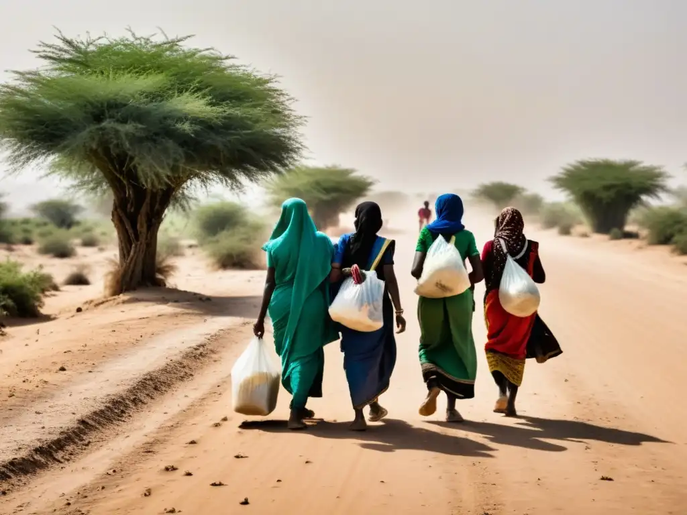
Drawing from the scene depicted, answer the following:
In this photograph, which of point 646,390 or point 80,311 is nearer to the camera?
point 646,390

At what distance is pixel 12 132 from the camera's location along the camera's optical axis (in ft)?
55.8

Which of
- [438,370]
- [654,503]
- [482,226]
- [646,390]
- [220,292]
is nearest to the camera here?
[654,503]

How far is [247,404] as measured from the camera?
24.6ft

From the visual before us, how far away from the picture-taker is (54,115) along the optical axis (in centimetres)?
1691

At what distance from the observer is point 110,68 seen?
58.1ft

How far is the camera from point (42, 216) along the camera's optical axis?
5781 centimetres

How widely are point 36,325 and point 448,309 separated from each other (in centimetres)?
1016

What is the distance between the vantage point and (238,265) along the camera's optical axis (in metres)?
27.1

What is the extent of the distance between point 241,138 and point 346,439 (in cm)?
1152

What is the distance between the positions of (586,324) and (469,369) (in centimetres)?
713

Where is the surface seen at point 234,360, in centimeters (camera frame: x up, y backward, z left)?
(-131, -1149, 138)

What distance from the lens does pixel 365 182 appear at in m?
47.1

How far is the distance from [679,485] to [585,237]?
32.0m

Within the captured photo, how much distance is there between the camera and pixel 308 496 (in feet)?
19.3

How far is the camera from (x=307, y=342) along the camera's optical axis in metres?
7.41

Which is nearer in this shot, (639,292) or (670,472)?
(670,472)

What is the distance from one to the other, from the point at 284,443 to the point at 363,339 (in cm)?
104

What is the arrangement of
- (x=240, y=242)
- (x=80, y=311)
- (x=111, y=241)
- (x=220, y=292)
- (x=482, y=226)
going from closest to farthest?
(x=80, y=311), (x=220, y=292), (x=240, y=242), (x=111, y=241), (x=482, y=226)

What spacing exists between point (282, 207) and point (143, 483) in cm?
254

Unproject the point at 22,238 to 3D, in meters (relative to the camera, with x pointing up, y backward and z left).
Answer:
(0.84, -39.81, 14.11)

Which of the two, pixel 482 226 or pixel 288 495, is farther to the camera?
pixel 482 226

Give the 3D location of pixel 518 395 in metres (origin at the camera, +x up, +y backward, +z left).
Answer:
(-1.41, -9.20, -1.78)
